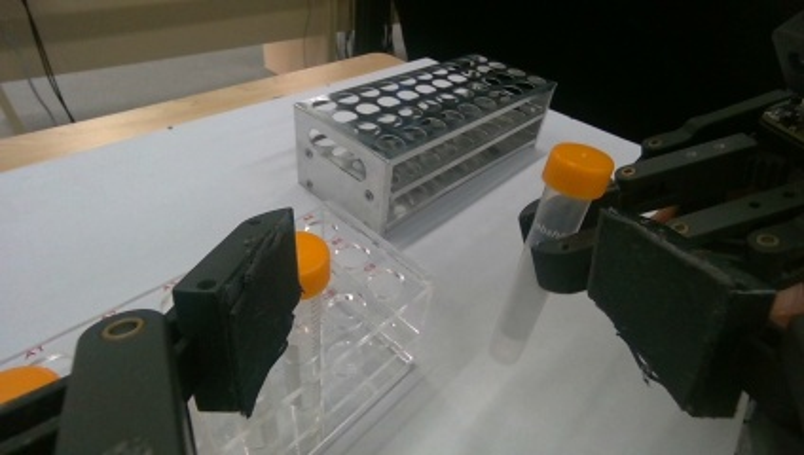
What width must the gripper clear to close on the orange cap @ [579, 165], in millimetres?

~20 mm

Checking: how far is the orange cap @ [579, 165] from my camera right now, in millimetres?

~132 mm

